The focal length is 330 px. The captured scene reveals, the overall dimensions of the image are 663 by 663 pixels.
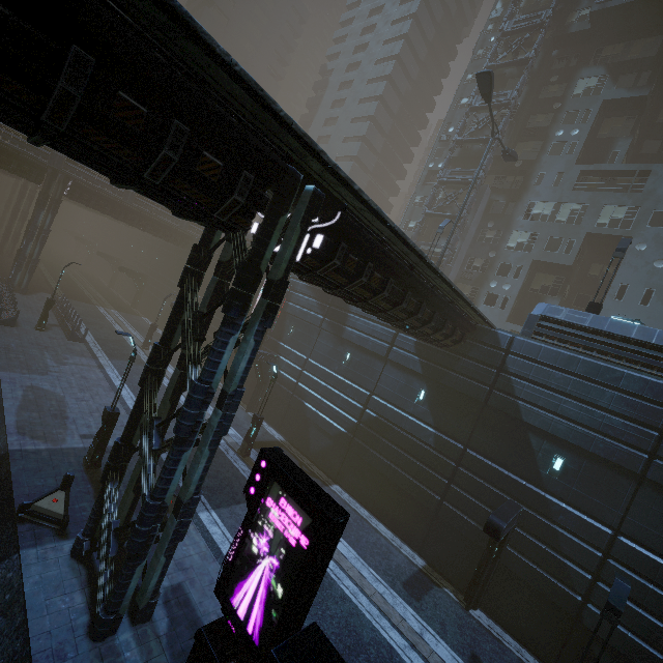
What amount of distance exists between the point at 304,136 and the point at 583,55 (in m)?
41.1

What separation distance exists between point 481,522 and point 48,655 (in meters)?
15.4

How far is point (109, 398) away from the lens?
19.2m

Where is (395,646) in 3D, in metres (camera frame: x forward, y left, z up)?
(11.04, -2.12, -10.50)

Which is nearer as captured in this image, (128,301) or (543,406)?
(543,406)

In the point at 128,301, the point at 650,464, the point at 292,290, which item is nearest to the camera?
the point at 650,464

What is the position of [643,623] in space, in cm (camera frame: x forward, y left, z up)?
(1154, -1087, -1015)

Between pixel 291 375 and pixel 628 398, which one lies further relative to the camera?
pixel 291 375

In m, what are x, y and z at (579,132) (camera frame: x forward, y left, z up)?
(29.58, -22.14, 17.79)

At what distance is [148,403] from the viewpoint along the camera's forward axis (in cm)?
891

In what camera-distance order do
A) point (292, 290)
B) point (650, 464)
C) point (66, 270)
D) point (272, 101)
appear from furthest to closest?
1. point (66, 270)
2. point (292, 290)
3. point (650, 464)
4. point (272, 101)

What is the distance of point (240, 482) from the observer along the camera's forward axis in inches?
650

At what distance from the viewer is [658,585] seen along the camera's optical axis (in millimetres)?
11664

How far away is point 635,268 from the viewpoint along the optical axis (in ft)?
82.2

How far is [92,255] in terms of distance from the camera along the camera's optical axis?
64812 mm

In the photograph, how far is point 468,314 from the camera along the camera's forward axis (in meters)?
16.7

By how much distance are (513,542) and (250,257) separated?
16.0 meters

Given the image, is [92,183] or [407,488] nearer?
[407,488]

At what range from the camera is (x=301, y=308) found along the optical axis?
84.3 ft

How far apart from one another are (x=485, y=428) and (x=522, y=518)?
12.8ft

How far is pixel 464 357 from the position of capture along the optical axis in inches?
688

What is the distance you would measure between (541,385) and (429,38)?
188 ft

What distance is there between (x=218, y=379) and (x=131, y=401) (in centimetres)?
1555
